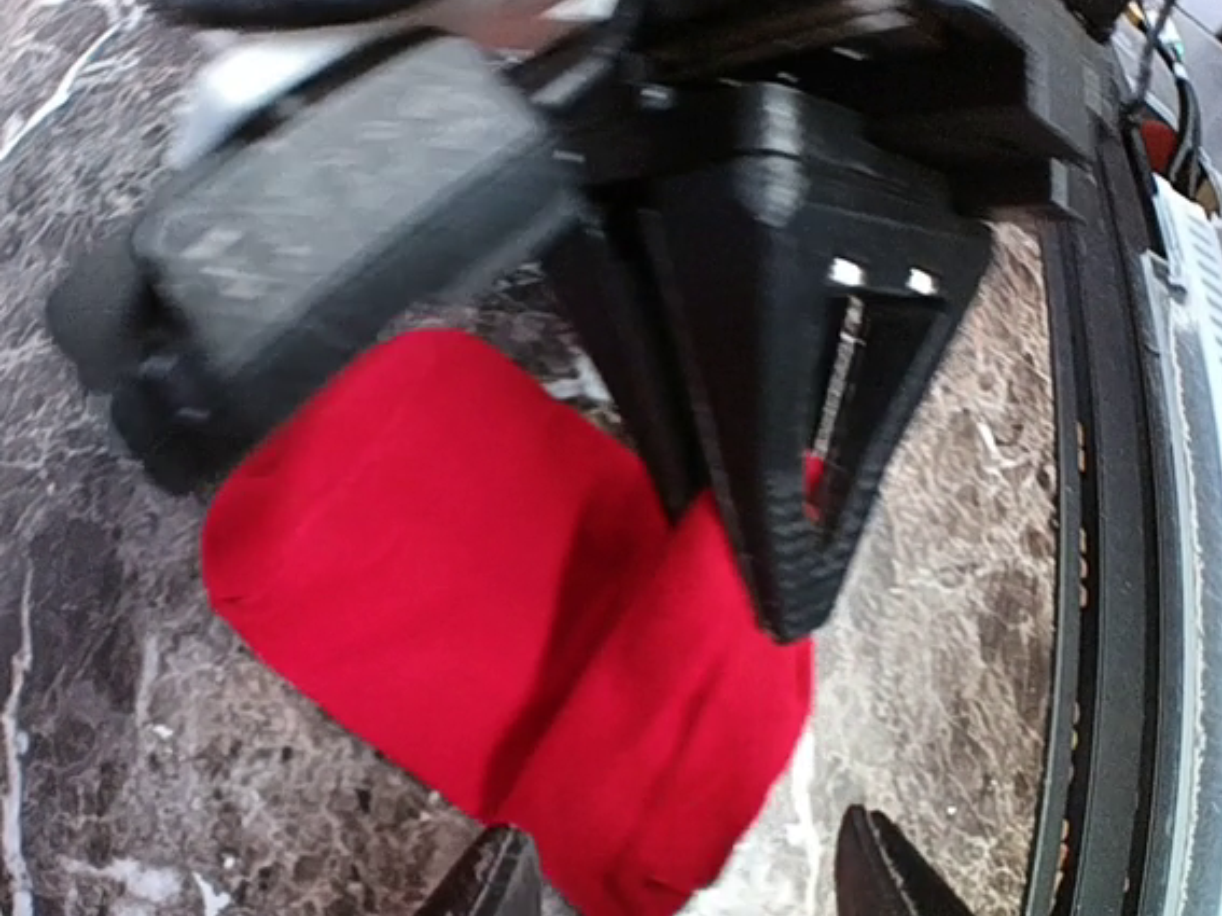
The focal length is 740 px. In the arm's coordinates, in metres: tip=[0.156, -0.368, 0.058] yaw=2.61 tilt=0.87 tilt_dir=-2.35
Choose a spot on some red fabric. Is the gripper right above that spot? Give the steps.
Red fabric: pixel (438, 552)
Going straight down, the gripper lands at: (658, 836)
Error right in the picture ≈ -0.037 m
Error up in the picture ≈ 0.051 m
Picture right, in the arm's axes = (cos(yaw), sin(yaw)) = (cos(2.61), sin(2.61)) = (-0.862, 0.507)
Picture up, in the arm's axes = (-sin(yaw), cos(yaw)) = (-0.507, -0.862)
Move = error right · picture right + error up · picture up = -0.037 · (-0.862, 0.507) + 0.051 · (-0.507, -0.862) = (0.006, -0.063) m
Target = tip + move = (0.156, -0.368) + (0.006, -0.063) = (0.162, -0.431) m
Distance to move = √(0.006² + (-0.063)²) = 0.063 m
Lined up (within 0.02 m)? 0.063 ≥ 0.02, so no
